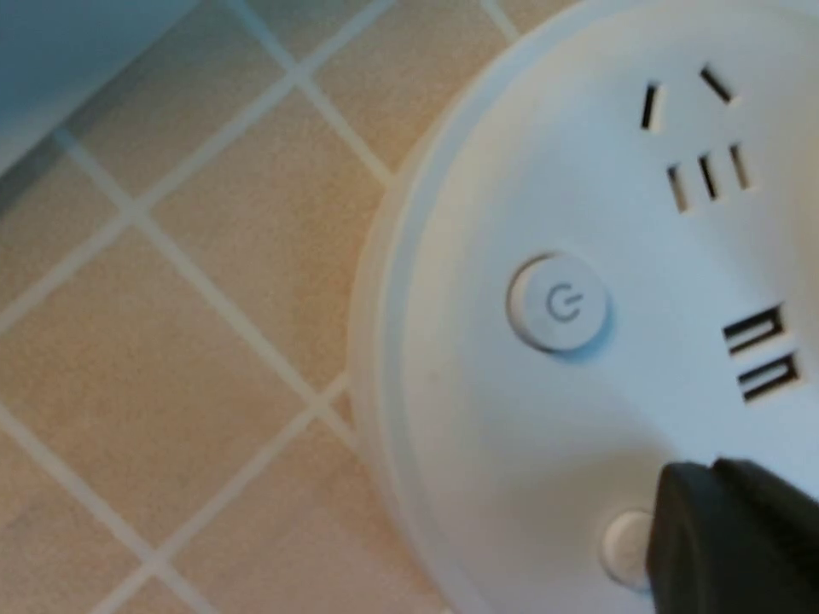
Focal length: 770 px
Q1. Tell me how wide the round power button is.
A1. 1.6cm.

